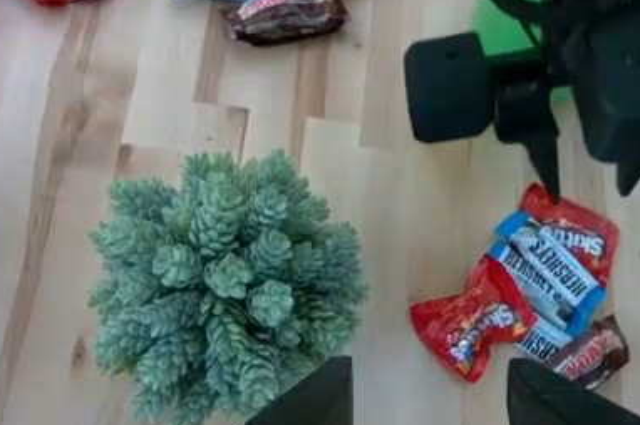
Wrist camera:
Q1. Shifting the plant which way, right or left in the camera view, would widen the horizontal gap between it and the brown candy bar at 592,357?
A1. Left

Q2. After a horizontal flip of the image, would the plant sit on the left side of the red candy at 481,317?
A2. No

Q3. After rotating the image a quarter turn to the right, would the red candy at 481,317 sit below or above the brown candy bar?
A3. Above

